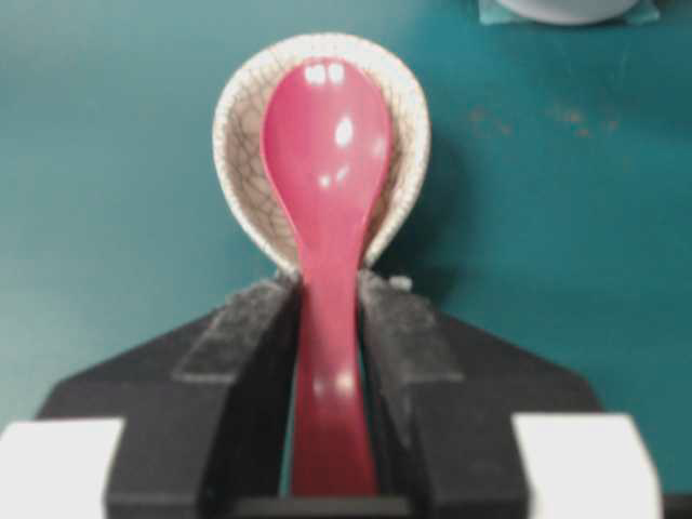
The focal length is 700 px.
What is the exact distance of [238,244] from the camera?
0.22 m

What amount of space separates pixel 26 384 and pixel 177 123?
0.335 feet

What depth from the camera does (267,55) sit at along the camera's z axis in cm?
22.1

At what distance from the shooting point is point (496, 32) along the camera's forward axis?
262mm

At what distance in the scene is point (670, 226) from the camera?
0.701ft

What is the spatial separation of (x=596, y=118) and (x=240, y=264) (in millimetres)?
129

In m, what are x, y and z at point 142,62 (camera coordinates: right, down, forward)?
(-0.075, -0.078, 0.265)

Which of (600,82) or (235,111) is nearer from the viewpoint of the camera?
(235,111)

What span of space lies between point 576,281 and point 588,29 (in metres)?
0.11

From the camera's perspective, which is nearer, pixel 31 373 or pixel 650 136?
pixel 31 373

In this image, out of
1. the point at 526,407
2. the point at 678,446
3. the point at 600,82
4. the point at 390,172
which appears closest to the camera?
the point at 526,407

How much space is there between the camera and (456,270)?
210mm

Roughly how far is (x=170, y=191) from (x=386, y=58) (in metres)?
0.08

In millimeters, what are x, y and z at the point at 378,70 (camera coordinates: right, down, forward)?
(11, -62, 218)

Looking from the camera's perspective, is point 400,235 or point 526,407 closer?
point 526,407

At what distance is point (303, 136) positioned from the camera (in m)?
0.21

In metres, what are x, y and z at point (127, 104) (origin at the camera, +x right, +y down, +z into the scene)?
(-0.078, -0.060, 0.254)

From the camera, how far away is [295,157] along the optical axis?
0.21 m

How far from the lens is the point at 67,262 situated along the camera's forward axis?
8.66 inches

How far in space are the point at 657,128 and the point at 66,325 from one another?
199 millimetres

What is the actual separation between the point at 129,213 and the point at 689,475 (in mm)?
179

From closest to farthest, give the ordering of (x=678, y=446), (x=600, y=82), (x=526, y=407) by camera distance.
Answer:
(x=526, y=407), (x=678, y=446), (x=600, y=82)

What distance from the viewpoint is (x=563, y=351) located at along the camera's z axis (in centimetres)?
19.5
